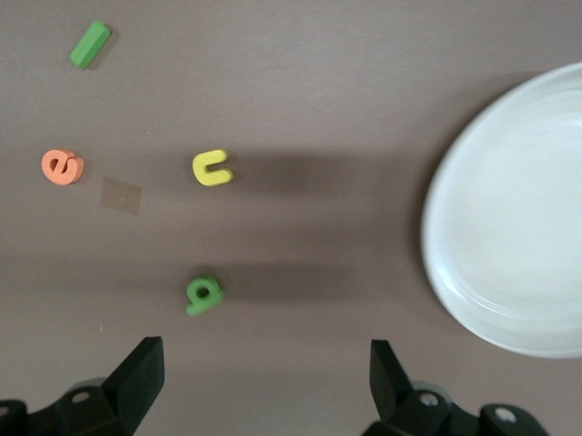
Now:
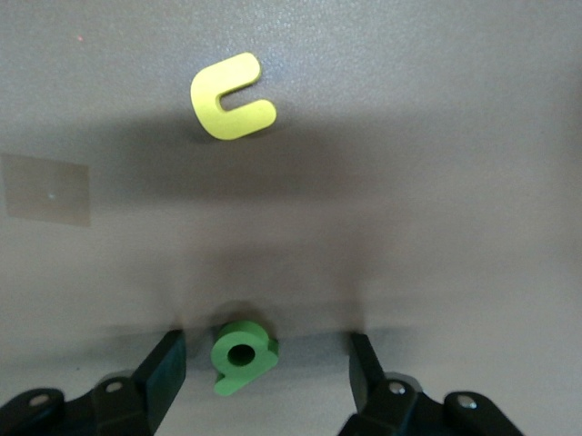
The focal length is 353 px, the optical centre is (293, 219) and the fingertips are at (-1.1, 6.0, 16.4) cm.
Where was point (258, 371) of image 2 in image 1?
[211, 303]
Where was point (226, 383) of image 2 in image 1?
[193, 308]
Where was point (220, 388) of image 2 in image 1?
[189, 310]
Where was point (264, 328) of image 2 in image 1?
[216, 281]
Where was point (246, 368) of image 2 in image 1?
[204, 300]
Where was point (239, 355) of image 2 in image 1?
[201, 292]
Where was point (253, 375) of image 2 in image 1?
[208, 306]
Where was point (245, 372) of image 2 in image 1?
[203, 303]
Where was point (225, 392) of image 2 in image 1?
[192, 313]
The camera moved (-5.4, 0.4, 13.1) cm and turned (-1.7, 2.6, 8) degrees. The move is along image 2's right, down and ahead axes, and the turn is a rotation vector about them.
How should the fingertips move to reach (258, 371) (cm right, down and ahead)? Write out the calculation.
In image 1: (211, 303)
Lens distortion: small
Without the rotation = (211, 303) rotated by (1.7, -2.6, -8) degrees = (207, 305)
Shift in y = 305 − 371 = -66 px
Pixels from centre = 305 − 219 = 86 px
Depth = (focal length × move down − pixels from centre × move ahead) / shift = (353 × 0.4 − 86 × 13.1) / (-66) = (141.2 − 1126.6) / (-66) = -985.4 / (-66) = 14.9 cm
Right of the camera = (x − centre x) × depth / focal length = (258 − 293) × 14.9 / 353 = -1.5 cm
Down from the camera = (y − centre y) × depth / focal length = (371 − 219) × 14.9 / 353 = 6.4 cm
Offset = (right, down, depth) − fingertips = (-1.5, 6.4, 14.9) − (-1.1, 6.0, 16.4) = (-0.4, 0.4, -1.5) cm
If I closed now, would that point be between the fingertips? yes
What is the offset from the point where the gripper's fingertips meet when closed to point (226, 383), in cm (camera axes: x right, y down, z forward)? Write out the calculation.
In image 1: (193, 308)
Lens distortion: small
Without the rotation = (193, 308) rotated by (1.7, -2.6, -8) degrees = (189, 312)
Shift in y = 312 − 383 = -71 px
Pixels from centre = 312 − 219 = 93 px
Depth = (focal length × move down − pixels from centre × move ahead) / shift = (353 × 0.4 − 93 × 13.1) / (-71) = (141.2 − 1218.3) / (-71) = -1077.1 / (-71) = 15.2 cm
Right of the camera = (x − centre x) × depth / focal length = (226 − 293) × 15.2 / 353 = -2.9 cm
Down from the camera = (y − centre y) × depth / focal length = (383 − 219) × 15.2 / 353 = 7.1 cm
Offset = (right, down, depth) − fingertips = (-2.9, 7.1, 15.2) − (-1.1, 6.0, 16.4) = (-1.8, 1.1, -1.2) cm
If I closed now, would that point be between the fingertips? maybe
